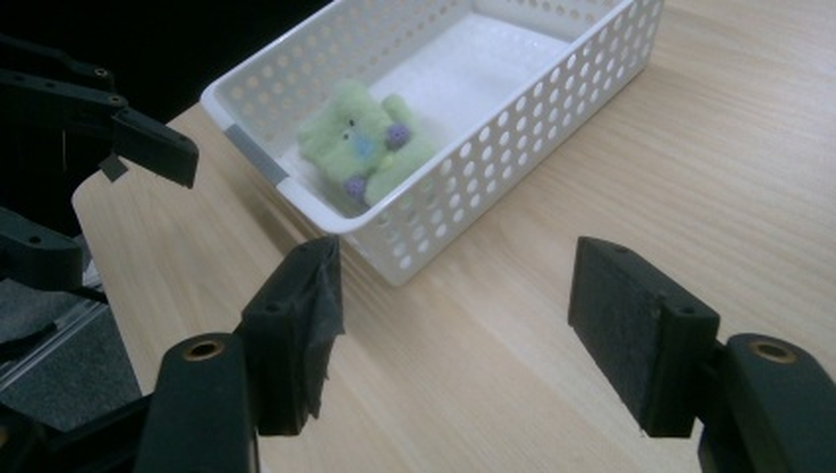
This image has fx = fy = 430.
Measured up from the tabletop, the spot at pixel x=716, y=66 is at 0.0 inches.
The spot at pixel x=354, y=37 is 1.9 inches above the tabletop.
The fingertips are 5.6 inches off the tabletop.
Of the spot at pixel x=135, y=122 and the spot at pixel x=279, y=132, the spot at pixel x=135, y=122 is higher.
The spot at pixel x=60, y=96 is 6.4 inches above the tabletop.
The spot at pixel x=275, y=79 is 2.3 inches above the tabletop.
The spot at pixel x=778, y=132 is 0.0 inches above the tabletop.
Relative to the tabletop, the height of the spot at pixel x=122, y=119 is 5.7 inches.
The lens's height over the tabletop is 9.4 inches.
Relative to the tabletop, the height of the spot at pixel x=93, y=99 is 6.1 inches.
